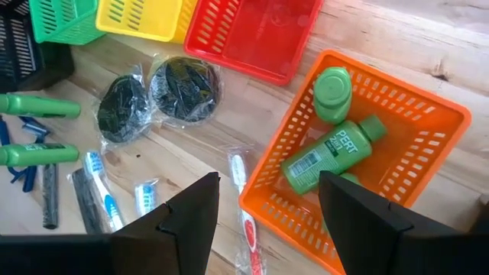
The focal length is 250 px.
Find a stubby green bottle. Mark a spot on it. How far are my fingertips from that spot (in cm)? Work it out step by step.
Where the fingertips would meet: at (273, 180), depth ≈ 10.9 cm
Stubby green bottle: at (19, 155), depth ≈ 30.4 cm
Ahead = object depth - fingertip depth = 30.4 - 10.9 = 19.5 cm
Right of the fingertips ≈ -29.5 cm
Down from the fingertips ≈ 0.3 cm
Straight-line distance = √(ahead² + right² + down²) = √(19.5² + (-29.5)² + 0.3²) = 35.4 cm
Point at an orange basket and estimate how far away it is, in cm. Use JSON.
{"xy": [426, 121], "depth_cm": 19.8}
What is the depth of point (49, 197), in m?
0.39
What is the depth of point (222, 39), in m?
0.28
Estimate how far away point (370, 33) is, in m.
0.23
